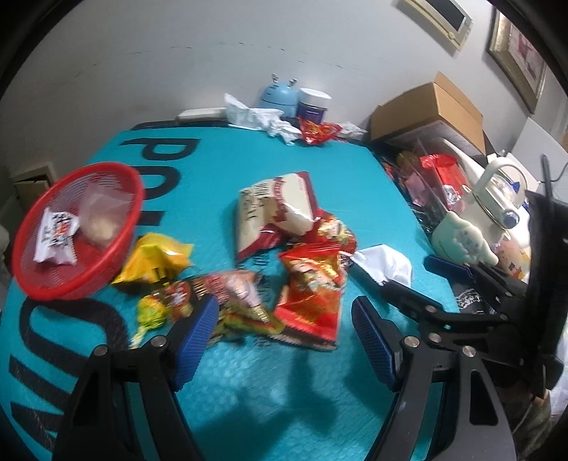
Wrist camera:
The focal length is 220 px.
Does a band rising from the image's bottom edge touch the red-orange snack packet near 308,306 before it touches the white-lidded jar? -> yes
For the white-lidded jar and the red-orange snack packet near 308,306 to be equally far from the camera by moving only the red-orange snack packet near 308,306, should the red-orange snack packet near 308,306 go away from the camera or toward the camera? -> away from the camera
